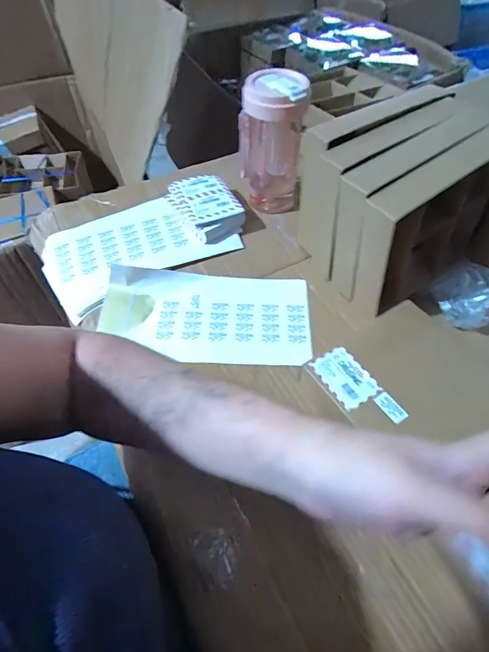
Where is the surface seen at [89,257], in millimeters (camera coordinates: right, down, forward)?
(-223, -99, 535)

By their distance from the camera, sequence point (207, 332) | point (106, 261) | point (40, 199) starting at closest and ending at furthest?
point (207, 332) < point (106, 261) < point (40, 199)

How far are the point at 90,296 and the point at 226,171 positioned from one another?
0.314 m

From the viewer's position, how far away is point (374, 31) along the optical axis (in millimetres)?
1342

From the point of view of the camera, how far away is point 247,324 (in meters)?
0.477

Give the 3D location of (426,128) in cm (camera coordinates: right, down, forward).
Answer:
(20.5, -22.2, 42.0)

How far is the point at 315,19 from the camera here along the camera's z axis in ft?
4.571

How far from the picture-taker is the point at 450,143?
1.299 ft

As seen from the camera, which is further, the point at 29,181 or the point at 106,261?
the point at 29,181

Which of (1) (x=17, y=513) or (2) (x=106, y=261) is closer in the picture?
(1) (x=17, y=513)

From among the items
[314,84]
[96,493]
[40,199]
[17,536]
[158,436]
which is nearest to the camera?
[17,536]

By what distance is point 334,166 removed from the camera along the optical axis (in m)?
0.393

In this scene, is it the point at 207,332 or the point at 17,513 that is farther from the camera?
the point at 207,332

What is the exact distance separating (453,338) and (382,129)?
0.257m

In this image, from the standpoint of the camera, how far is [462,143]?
15.54 inches

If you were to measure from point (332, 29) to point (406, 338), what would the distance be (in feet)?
4.864

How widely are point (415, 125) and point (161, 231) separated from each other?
1.175 ft

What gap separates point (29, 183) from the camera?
3.352ft

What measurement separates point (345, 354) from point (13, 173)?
1.061 meters

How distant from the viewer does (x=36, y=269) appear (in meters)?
0.672

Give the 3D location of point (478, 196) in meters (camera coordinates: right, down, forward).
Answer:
(0.261, -0.144, 0.415)

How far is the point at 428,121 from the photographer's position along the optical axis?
429mm

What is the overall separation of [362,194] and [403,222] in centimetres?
5.0
